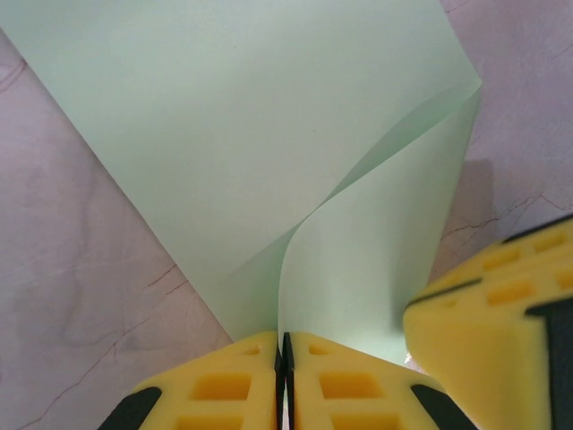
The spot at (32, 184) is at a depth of 2.8in.
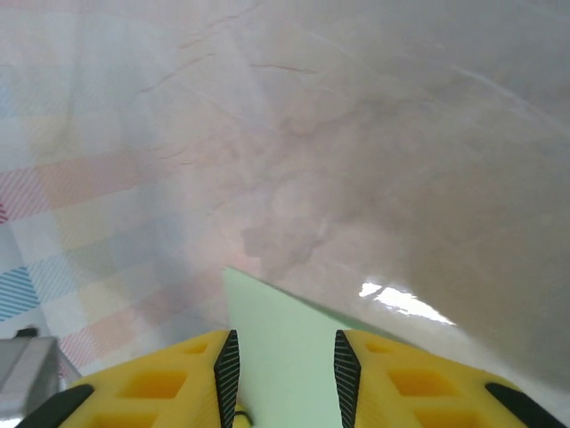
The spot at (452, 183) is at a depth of 3.2in.
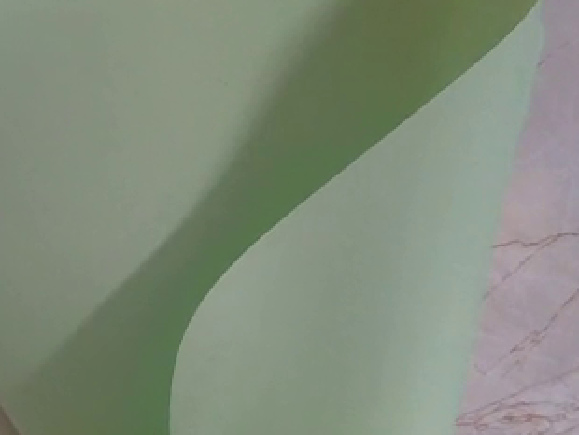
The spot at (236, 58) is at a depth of 3.9in.
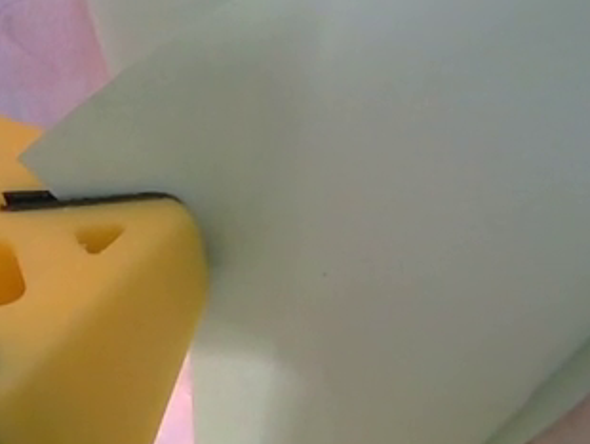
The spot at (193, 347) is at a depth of 4.0in.
